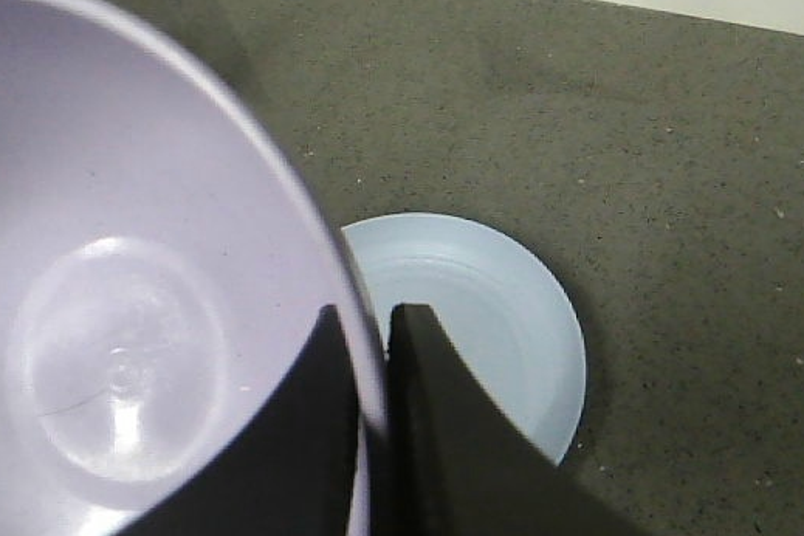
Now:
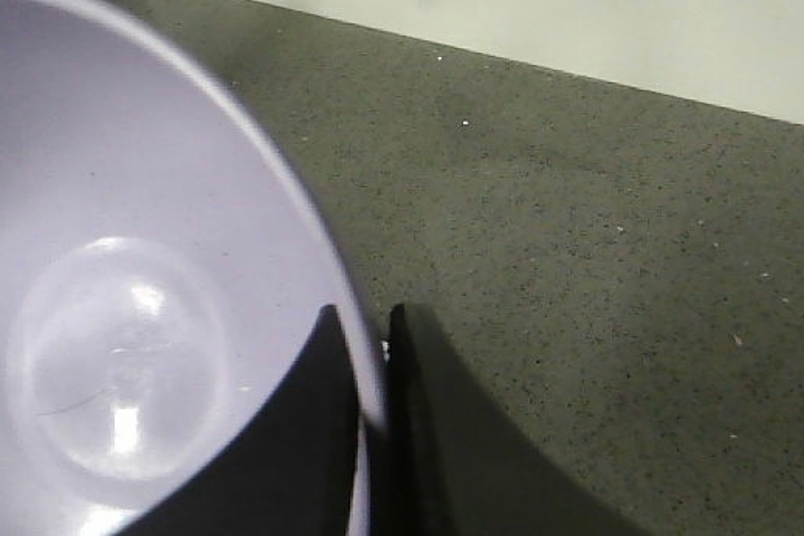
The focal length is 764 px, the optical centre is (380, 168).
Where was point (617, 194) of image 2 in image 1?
[663, 102]
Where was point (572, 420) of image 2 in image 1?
[632, 283]
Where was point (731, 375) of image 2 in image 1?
[775, 243]
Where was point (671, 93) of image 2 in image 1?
[710, 17]
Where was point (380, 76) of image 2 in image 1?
[433, 11]
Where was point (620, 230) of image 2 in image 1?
[668, 131]
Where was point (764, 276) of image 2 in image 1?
[802, 163]
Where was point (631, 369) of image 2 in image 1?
[683, 241]
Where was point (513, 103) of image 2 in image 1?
[561, 29]
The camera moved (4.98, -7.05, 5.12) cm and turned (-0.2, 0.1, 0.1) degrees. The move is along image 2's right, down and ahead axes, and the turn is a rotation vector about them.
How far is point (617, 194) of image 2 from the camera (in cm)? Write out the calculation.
Same point in image 1: (663, 102)
Lens distortion: small
With the camera's turn undone = (663, 102) rotated by (0.2, -0.1, -0.1) degrees = (661, 99)
Disparity in y = 99 - 194 = -95 px
Pixels from centre = 99 - 168 = -69 px
Depth = (focal length * move down - pixels from centre * move ahead) / disparity = (764 * (-7.05) - (-69) * 5.12) / (-95) = (-5386.2 - (-353.28)) / (-95) = -5032.92 / (-95) = 53.0 cm
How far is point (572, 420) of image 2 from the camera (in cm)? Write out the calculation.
Same point in image 1: (632, 283)
Lens distortion: small
With the camera's turn undone = (632, 283) rotated by (0.2, -0.1, -0.1) degrees = (631, 280)
Disparity in y = 280 - 420 = -140 px
Pixels from centre = 280 - 168 = 112 px
Depth = (focal length * move down - pixels from centre * move ahead) / disparity = (764 * (-7.05) - 112 * 5.12) / (-140) = (-5386.2 - 573.44) / (-140) = -5959.64 / (-140) = 42.6 cm
